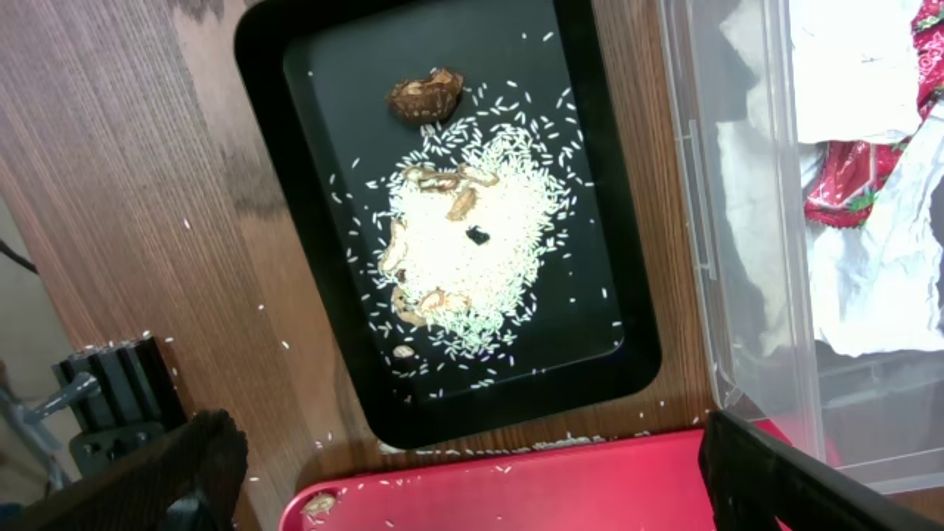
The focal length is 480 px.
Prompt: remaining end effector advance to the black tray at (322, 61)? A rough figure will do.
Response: 24 centimetres

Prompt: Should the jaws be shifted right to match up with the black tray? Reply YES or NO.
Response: NO

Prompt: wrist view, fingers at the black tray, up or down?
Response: up

